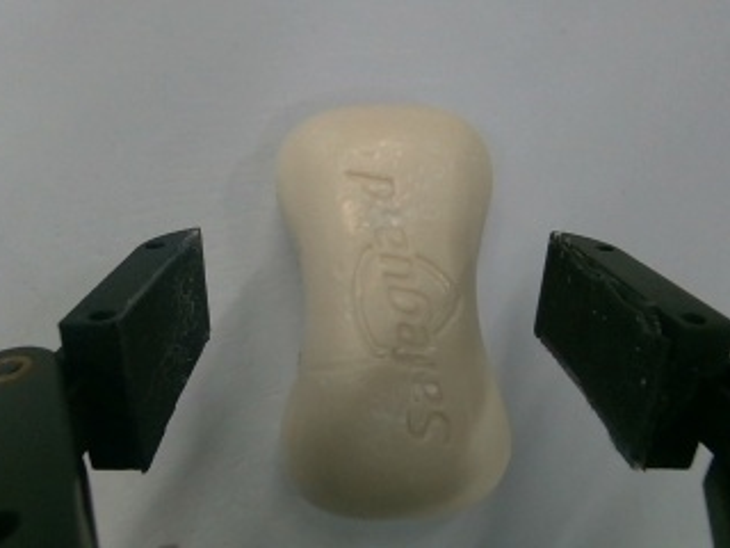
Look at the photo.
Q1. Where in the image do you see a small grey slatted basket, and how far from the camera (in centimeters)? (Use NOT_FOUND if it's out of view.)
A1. NOT_FOUND

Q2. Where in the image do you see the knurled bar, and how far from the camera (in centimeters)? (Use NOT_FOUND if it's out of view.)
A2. NOT_FOUND

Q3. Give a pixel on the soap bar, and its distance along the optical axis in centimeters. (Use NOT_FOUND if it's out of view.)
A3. (395, 309), 10cm

